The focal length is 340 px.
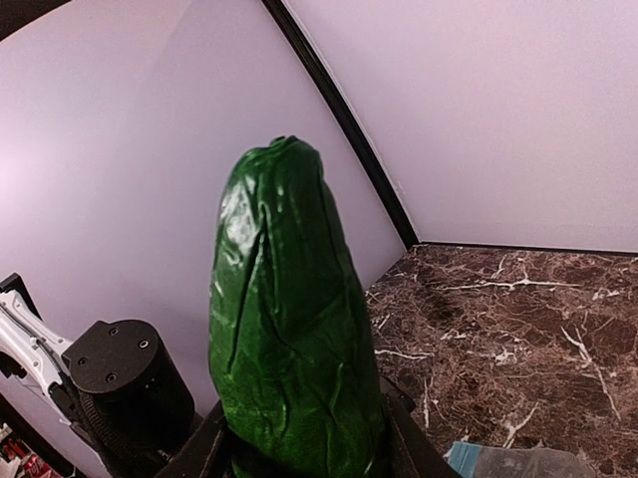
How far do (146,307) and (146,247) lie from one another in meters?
0.119

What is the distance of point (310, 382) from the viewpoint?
66 mm

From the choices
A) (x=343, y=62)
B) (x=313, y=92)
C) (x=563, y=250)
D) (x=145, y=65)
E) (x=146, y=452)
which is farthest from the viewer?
(x=313, y=92)

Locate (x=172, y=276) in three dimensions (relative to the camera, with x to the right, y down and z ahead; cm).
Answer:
(-27.2, 7.3, 63.9)

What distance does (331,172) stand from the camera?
2.618 ft

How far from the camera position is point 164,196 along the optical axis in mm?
629

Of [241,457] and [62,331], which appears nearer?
[241,457]

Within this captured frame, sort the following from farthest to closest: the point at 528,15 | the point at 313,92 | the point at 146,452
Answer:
the point at 313,92 → the point at 528,15 → the point at 146,452

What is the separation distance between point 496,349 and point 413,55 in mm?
518

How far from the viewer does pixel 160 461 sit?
15.8cm

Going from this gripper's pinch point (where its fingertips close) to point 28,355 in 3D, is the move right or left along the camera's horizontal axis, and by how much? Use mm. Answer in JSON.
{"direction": "left", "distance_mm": 258}

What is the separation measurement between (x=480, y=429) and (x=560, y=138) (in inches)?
17.16

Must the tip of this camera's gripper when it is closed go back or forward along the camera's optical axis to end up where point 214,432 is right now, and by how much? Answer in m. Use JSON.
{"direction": "back", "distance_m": 0.023}

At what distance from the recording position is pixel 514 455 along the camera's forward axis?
0.272 meters

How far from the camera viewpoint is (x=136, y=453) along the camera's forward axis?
150mm

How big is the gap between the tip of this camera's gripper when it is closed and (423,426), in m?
0.374

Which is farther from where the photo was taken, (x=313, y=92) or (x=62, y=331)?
(x=313, y=92)

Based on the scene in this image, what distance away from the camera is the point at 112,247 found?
0.583m

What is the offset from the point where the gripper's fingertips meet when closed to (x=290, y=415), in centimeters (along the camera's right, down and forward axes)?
(-0.5, -1.5, -2.8)

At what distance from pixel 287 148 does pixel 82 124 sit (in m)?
0.681

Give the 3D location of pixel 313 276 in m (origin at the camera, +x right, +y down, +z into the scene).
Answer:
(0.001, 0.007, 0.066)

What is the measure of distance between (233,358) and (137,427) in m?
0.131

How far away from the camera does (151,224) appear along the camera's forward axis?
61.8 cm

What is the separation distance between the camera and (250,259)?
0.064m

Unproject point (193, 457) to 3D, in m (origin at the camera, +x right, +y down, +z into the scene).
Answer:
(-0.025, 0.047, 0.061)

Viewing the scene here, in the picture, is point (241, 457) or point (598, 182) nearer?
point (241, 457)

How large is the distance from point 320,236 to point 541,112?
0.540 meters
